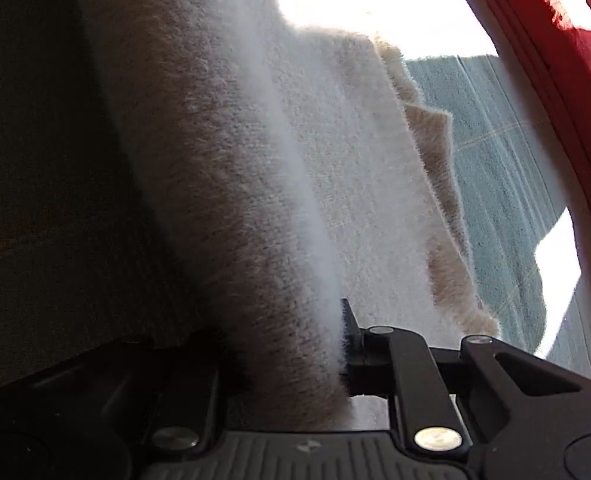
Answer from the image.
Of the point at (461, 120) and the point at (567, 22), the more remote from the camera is the point at (567, 22).
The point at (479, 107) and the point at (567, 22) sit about 380 millimeters from each other.
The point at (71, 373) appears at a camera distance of 73 millimeters.
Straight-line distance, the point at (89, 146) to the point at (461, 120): 387 millimeters.
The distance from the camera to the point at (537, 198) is 518 millimeters.
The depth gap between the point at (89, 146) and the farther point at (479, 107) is 307 millimeters.
